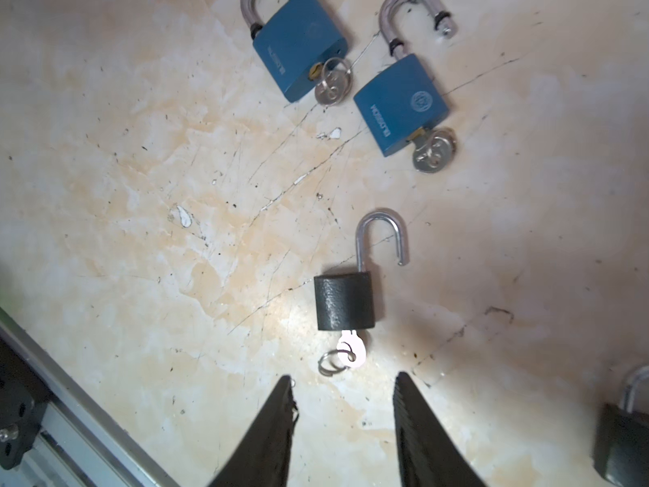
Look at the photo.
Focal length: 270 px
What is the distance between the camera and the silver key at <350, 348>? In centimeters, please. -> ~15.2 cm
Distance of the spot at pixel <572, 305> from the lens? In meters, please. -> ~0.121 m
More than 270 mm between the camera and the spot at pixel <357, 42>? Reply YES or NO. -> NO
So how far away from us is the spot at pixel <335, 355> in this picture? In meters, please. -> ~0.159 m
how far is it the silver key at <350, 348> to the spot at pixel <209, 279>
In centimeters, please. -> ~10.4 cm
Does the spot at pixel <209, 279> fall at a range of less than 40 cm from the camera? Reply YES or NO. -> YES
